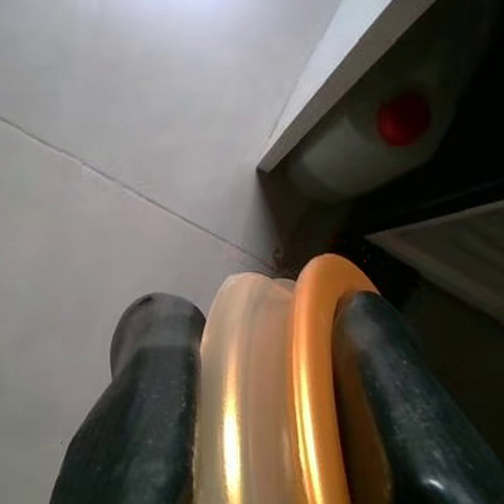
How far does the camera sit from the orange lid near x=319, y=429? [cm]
6.7cm
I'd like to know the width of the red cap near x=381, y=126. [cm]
4.1cm
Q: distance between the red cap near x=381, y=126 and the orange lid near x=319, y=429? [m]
0.409m
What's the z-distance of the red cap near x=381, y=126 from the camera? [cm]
42.4cm
